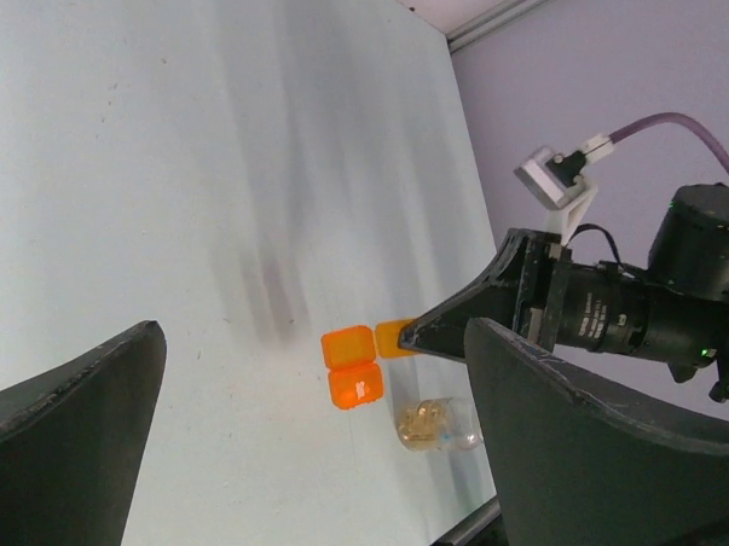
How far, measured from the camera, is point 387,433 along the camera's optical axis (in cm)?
51.7

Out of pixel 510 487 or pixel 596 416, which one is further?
pixel 510 487

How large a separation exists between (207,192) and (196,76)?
0.10 metres

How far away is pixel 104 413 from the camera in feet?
0.34

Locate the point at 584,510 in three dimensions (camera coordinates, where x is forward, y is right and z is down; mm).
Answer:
(86, 35, 38)

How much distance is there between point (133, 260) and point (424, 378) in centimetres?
36.1

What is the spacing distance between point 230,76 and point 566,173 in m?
0.29

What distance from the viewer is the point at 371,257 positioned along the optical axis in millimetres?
567

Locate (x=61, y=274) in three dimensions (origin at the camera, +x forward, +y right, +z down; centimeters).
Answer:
(29.8, -18.3, 0.1)

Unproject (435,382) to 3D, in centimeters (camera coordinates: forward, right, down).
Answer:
(61.0, 8.0, 12.6)

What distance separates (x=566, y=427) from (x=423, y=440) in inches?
17.70

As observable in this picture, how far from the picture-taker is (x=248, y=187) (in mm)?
441

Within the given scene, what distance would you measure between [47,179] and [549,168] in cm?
32.4

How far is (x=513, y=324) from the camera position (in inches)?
14.38

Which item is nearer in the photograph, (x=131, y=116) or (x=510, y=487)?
(x=510, y=487)

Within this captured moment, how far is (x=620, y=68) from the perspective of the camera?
818 millimetres

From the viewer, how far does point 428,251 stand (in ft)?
2.20

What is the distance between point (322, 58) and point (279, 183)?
0.19 m

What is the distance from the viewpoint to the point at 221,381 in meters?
0.37

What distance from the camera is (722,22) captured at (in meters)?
0.75

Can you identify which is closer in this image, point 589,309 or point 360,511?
point 589,309

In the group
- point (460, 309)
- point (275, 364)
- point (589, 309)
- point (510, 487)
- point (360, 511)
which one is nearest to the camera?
point (510, 487)

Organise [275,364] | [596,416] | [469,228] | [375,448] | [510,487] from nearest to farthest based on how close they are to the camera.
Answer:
1. [596,416]
2. [510,487]
3. [275,364]
4. [375,448]
5. [469,228]
